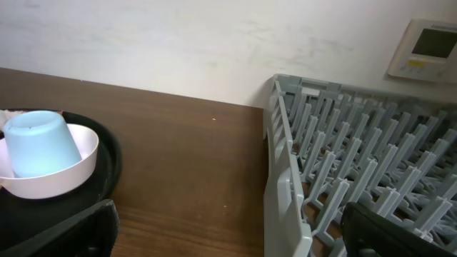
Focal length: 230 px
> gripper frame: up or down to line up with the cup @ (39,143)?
down
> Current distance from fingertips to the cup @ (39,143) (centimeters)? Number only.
26
